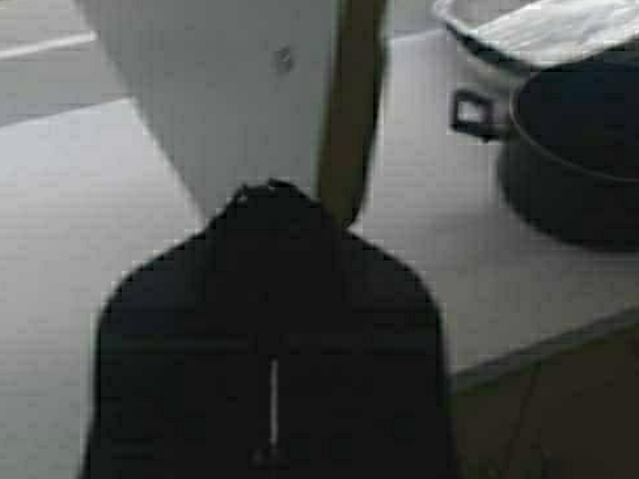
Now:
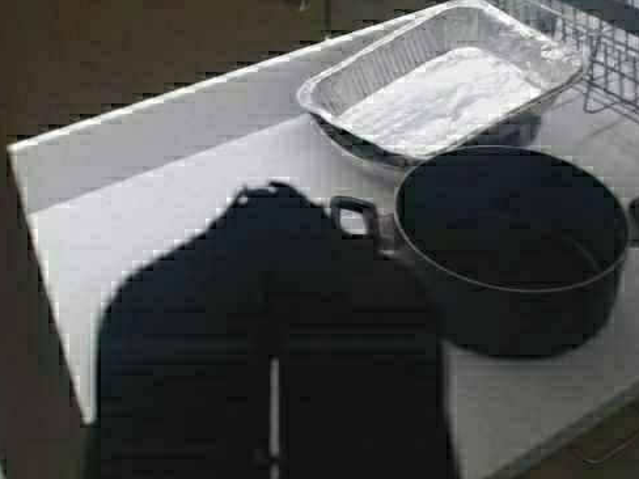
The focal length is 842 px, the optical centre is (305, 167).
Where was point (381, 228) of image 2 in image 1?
[496, 119]
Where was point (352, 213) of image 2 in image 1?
[470, 105]
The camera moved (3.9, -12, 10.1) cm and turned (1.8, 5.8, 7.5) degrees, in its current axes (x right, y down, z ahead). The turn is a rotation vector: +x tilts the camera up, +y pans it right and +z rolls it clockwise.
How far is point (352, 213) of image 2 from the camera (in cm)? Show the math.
In image 1: (470, 105)
Lens distortion: small
Without the rotation = (470, 105) rotated by (-1.8, -5.8, -7.5) degrees = (375, 117)
Shift in y = 117 - 213 = -96 px
Pixels from centre = 117 - 167 = -50 px
Depth = (focal length · move down - pixels from centre · move ahead) / shift = (842 · (-12) - (-50) · 10.1) / (-96) = (-10104 - (-505)) / (-96) = -9599 / (-96) = 100.0 cm
